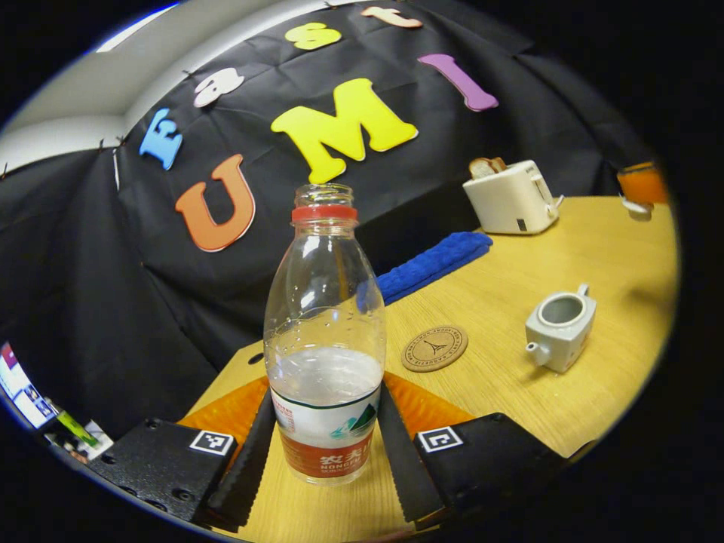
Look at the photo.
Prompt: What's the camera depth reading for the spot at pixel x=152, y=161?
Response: about 53.2cm

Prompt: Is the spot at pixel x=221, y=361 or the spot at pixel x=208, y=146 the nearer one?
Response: the spot at pixel x=208, y=146

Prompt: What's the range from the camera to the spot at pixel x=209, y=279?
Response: about 58.7cm

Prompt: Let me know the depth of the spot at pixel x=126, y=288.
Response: about 46.1cm

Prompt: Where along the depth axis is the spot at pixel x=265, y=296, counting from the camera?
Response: about 62.3cm

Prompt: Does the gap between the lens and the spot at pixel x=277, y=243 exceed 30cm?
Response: yes

